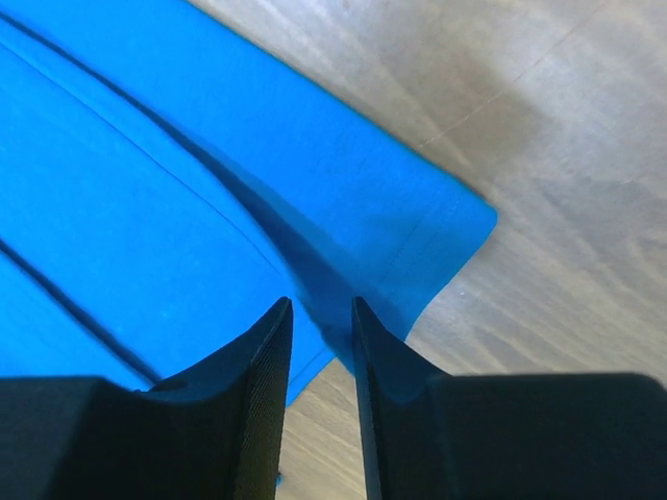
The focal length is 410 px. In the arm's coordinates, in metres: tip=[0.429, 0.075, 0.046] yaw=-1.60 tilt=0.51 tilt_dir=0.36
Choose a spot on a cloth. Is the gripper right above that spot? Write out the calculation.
Cloth: at (189, 184)
Where the gripper would land: (332, 281)
Gap right in the image ≈ -0.058 m
Gap up in the image ≈ 0.037 m
Image right, in the arm's axes = (cos(yaw), sin(yaw)) = (cos(-1.60), sin(-1.60)) = (-0.029, -1.000)
Image up, in the arm's axes = (-sin(yaw), cos(yaw)) = (1.000, -0.029)
Move = gap right · image right + gap up · image up = -0.058 · (-0.029, -1.000) + 0.037 · (1.000, -0.029) = (0.039, 0.057) m
Goal = tip + move = (0.429, 0.075) + (0.039, 0.057) = (0.468, 0.132) m
Distance to move = √(0.039² + 0.057²) = 0.069 m
Lined up (within 0.02 m)? 0.069 ≥ 0.02, so no
